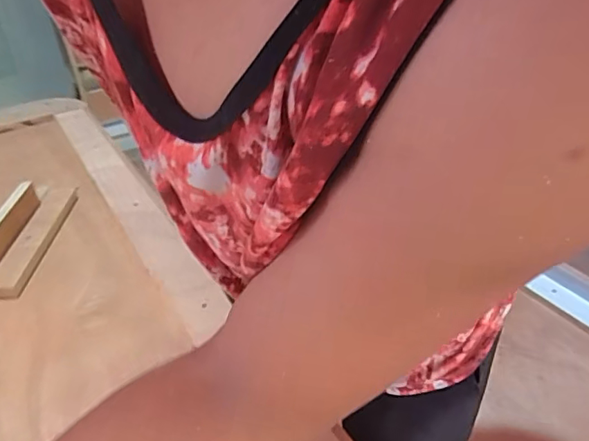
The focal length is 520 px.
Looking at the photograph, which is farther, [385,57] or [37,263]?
[37,263]

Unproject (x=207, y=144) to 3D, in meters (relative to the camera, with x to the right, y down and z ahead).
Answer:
(-0.037, -0.032, 0.221)

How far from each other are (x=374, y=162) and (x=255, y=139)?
0.188 feet

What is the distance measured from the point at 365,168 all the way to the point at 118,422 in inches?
9.26

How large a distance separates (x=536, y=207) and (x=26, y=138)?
1.287 meters

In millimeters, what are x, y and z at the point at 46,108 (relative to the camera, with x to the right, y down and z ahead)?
(-623, -281, 1312)

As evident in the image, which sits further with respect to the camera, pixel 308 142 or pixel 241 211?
pixel 241 211

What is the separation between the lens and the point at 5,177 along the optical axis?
3.546ft

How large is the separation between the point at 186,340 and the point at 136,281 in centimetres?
15.0

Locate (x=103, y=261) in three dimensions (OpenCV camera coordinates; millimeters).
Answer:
(-302, 65, 824)

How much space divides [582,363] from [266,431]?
3.012 ft

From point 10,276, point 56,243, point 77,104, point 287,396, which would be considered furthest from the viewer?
point 77,104

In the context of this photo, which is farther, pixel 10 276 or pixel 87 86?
pixel 87 86

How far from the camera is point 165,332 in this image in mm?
671

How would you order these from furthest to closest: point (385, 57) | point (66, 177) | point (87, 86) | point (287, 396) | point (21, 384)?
point (87, 86), point (66, 177), point (21, 384), point (287, 396), point (385, 57)

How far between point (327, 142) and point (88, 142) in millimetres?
1113

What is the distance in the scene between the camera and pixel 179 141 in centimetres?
23.7

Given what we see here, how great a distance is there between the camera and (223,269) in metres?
0.366

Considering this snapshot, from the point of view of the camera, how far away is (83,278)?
31.16 inches

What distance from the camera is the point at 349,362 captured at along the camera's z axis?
0.255 metres

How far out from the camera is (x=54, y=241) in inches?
34.18

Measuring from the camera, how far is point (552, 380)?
3.197 feet

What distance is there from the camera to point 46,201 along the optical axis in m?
0.946
